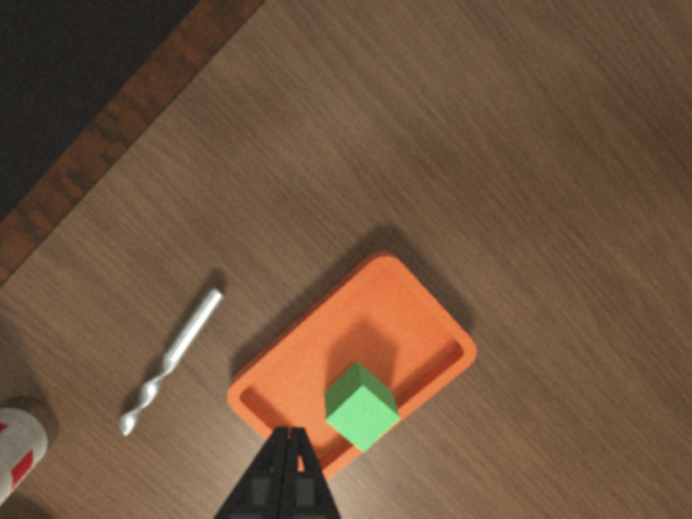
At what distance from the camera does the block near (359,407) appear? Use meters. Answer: 0.268 m
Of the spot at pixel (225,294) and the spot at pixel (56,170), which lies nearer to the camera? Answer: the spot at pixel (225,294)
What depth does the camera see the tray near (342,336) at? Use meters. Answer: 0.291 m
